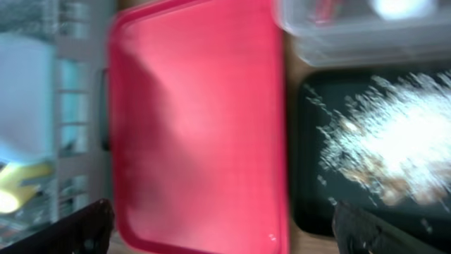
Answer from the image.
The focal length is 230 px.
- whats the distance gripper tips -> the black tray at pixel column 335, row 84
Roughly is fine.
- It measures 10 in.
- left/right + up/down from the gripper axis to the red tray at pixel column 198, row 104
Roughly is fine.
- It's 2 in to the left and 2 in down.
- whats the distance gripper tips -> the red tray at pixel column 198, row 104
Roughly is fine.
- It measures 11 in.
